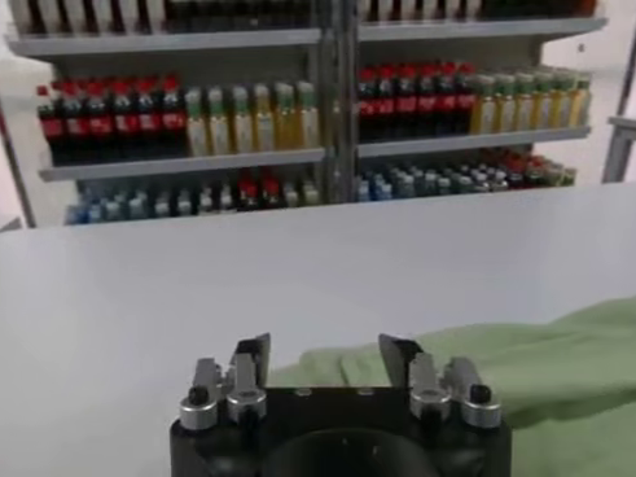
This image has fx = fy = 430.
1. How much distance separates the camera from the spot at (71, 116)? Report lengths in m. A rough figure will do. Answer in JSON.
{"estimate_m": 1.2}
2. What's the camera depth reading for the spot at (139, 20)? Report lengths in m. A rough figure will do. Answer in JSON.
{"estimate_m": 1.2}
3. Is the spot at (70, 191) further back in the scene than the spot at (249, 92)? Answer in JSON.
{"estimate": true}
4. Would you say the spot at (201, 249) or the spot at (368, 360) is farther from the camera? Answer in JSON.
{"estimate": "spot at (201, 249)"}
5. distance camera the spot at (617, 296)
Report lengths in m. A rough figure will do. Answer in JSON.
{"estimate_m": 0.4}
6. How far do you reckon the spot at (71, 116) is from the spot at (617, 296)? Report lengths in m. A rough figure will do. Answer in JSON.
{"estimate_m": 1.4}
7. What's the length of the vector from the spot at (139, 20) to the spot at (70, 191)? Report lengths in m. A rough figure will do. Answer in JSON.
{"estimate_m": 0.7}
